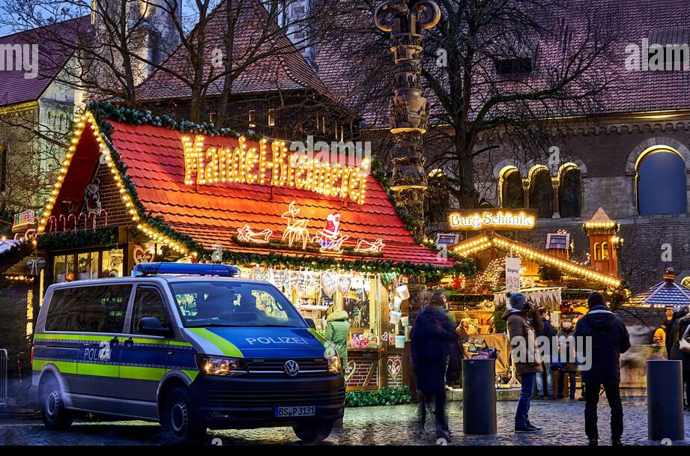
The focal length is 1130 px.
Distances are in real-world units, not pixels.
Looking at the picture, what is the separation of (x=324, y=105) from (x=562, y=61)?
9.19 meters

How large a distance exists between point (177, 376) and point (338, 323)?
21.0ft

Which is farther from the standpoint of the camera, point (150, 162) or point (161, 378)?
point (150, 162)

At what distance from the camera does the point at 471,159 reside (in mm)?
36472

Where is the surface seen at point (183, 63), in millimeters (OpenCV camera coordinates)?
(-6039, -6177, 42091)

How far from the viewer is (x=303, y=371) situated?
12.8 m

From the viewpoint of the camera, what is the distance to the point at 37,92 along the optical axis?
59.1 metres

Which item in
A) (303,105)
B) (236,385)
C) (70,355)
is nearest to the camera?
(236,385)

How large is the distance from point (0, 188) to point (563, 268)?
29644 millimetres

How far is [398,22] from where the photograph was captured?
21.4m

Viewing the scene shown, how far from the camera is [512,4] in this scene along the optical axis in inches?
1460

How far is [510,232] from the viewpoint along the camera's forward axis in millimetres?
43207

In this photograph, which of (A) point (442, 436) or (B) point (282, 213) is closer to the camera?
(A) point (442, 436)

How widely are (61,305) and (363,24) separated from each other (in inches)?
872

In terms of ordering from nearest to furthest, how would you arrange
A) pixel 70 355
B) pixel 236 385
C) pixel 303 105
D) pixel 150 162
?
pixel 236 385 < pixel 70 355 < pixel 150 162 < pixel 303 105

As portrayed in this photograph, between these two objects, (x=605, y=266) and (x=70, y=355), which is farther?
(x=605, y=266)

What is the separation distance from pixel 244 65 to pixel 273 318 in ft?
67.3

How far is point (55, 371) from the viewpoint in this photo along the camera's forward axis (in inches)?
602

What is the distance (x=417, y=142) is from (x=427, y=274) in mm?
2711

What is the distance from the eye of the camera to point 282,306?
1410 cm

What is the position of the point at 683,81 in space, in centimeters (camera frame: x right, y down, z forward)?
(1378, -598, 4598)

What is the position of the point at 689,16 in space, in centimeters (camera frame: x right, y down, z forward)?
(1444, -888, 4724)

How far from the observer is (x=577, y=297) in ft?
109
